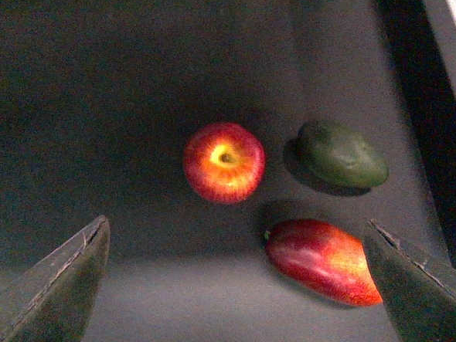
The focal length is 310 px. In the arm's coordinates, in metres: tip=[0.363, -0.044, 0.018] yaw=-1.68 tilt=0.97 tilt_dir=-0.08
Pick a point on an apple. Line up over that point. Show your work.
Apple: at (223, 161)
Going straight down, the gripper lands at: (223, 280)
Gap right in the picture: about -0.001 m
Gap up in the picture: about 0.100 m
Picture right, in the arm's axes = (cos(yaw), sin(yaw)) = (cos(-1.68), sin(-1.68)) = (-0.109, -0.994)
Picture up, in the arm's axes = (-sin(yaw), cos(yaw)) = (0.994, -0.109)
Move = gap right * picture right + gap up * picture up = -0.001 * (-0.109, -0.994) + 0.100 * (0.994, -0.109) = (0.100, -0.010) m
Target = tip + move = (0.363, -0.044) + (0.100, -0.010) = (0.463, -0.054) m
Distance to move = sqrt(0.100^2 + (-0.010)^2) = 0.100 m
Lined up already (within 0.02 m)? 0.100 >= 0.02, so no
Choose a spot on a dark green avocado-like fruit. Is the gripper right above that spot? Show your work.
Dark green avocado-like fruit: at (342, 155)
Going straight down, the gripper lands at: (223, 280)
Gap right in the picture: about 0.116 m
Gap up in the picture: about 0.111 m
Picture right, in the arm's axes = (cos(yaw), sin(yaw)) = (cos(-1.68), sin(-1.68)) = (-0.109, -0.994)
Picture up, in the arm's axes = (-sin(yaw), cos(yaw)) = (0.994, -0.109)
Move = gap right * picture right + gap up * picture up = 0.116 * (-0.109, -0.994) + 0.111 * (0.994, -0.109) = (0.098, -0.127) m
Target = tip + move = (0.363, -0.044) + (0.098, -0.127) = (0.461, -0.171) m
Distance to move = sqrt(0.098^2 + (-0.127)^2) = 0.160 m
Lined up (within 0.02 m)? 0.160 >= 0.02, so no
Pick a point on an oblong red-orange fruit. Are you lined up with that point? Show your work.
Oblong red-orange fruit: at (322, 261)
Going straight down, the gripper lands at: (223, 280)
Gap right in the picture: about 0.082 m
Gap up in the picture: about 0.012 m
Picture right, in the arm's axes = (cos(yaw), sin(yaw)) = (cos(-1.68), sin(-1.68)) = (-0.109, -0.994)
Picture up, in the arm's axes = (-sin(yaw), cos(yaw)) = (0.994, -0.109)
Move = gap right * picture right + gap up * picture up = 0.082 * (-0.109, -0.994) + 0.012 * (0.994, -0.109) = (0.003, -0.083) m
Target = tip + move = (0.363, -0.044) + (0.003, -0.083) = (0.366, -0.127) m
Distance to move = sqrt(0.003^2 + (-0.083)^2) = 0.083 m
Lined up (within 0.02 m)? 0.083 >= 0.02, so no
